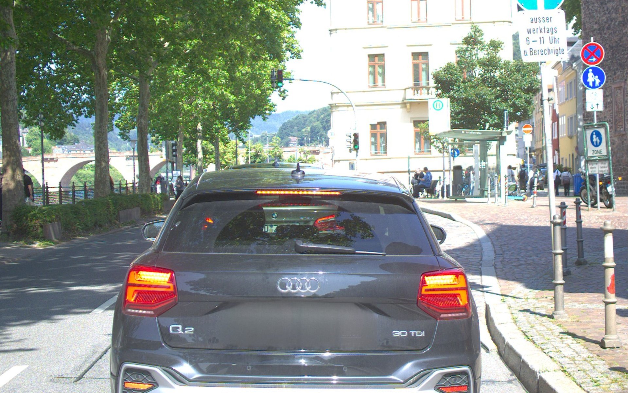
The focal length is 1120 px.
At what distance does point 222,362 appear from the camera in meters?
4.94

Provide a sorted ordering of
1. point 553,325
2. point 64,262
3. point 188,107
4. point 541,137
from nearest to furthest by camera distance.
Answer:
point 553,325 < point 64,262 < point 541,137 < point 188,107

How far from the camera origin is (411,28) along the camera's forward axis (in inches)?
2699

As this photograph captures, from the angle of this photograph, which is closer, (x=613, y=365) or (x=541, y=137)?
(x=613, y=365)

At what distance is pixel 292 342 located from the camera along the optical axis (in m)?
5.00

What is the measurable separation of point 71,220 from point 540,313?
19852 mm

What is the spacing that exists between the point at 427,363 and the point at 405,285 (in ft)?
1.21

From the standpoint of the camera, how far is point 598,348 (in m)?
8.12

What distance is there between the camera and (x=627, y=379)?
7.17m

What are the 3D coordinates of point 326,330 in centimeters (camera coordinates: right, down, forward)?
(7, 62, 509)

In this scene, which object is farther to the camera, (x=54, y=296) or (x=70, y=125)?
(x=70, y=125)

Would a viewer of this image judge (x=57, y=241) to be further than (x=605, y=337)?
Yes

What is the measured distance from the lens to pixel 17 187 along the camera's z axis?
89.5ft

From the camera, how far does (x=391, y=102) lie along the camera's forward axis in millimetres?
68709

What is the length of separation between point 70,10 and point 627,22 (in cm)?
2670

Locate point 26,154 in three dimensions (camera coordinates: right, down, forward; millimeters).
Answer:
(-6990, -928, 27389)

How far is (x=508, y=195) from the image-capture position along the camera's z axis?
3629cm

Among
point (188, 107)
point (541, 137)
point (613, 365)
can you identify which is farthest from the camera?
point (188, 107)

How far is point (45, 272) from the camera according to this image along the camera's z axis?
18150 millimetres

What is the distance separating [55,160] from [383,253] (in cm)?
3839

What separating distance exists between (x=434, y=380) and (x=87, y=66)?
37.9 meters

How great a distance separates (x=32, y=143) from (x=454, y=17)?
4451 centimetres

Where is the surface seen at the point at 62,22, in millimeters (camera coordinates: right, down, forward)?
(-8095, -5497, 36438)
